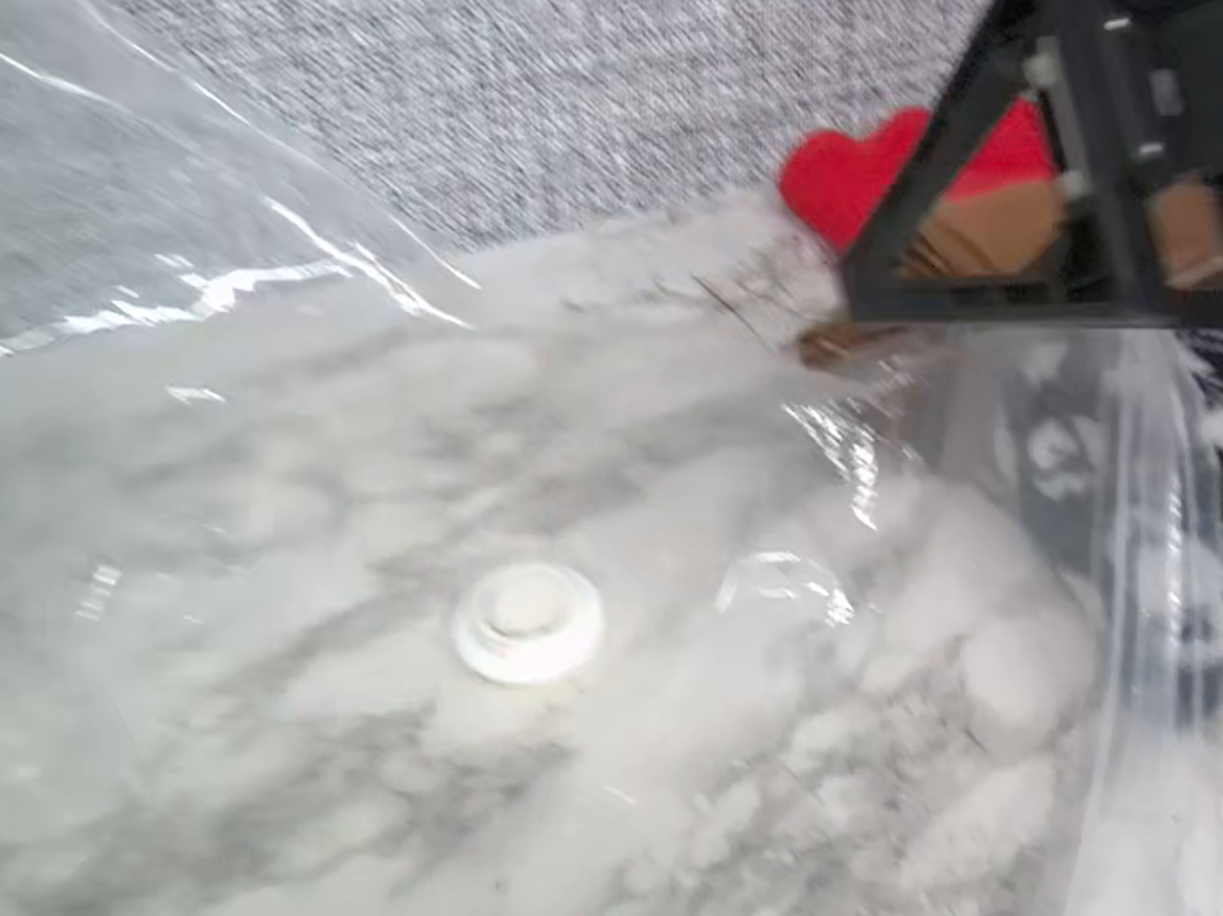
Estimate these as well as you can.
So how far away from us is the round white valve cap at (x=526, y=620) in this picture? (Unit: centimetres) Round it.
35
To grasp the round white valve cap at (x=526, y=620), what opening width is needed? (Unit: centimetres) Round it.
5
